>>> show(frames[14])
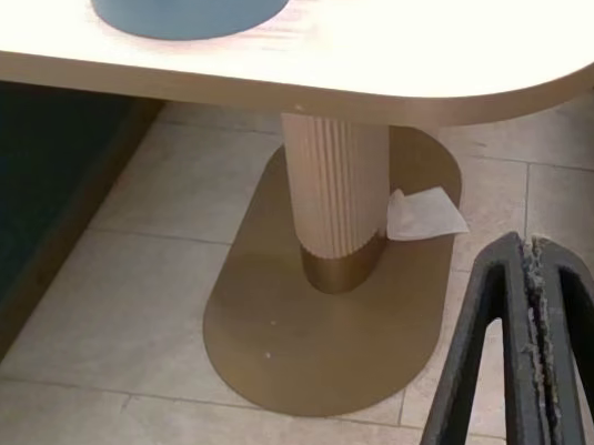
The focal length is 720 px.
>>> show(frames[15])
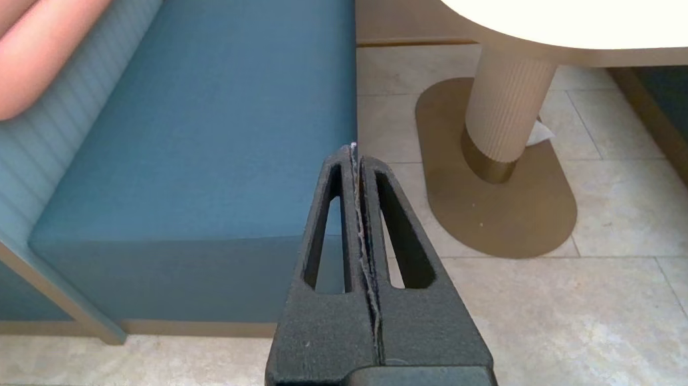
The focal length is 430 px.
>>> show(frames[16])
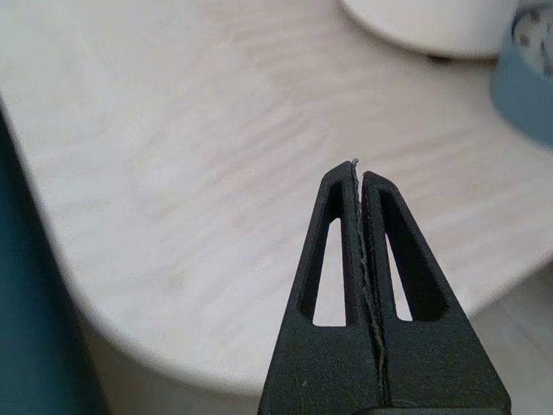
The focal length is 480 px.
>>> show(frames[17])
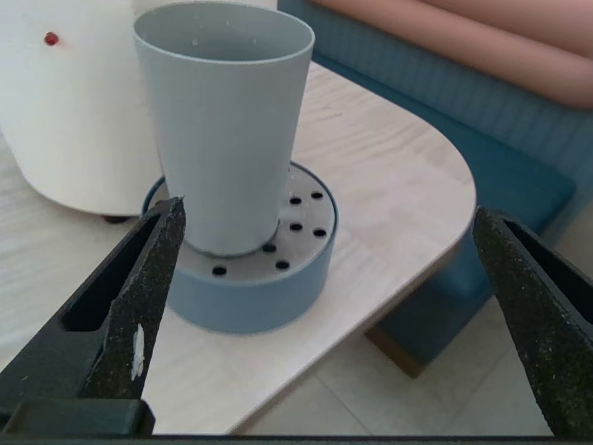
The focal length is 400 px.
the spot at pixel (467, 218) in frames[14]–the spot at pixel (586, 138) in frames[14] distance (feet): 1
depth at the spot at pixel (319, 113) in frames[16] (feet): 1
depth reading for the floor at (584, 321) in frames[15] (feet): 3
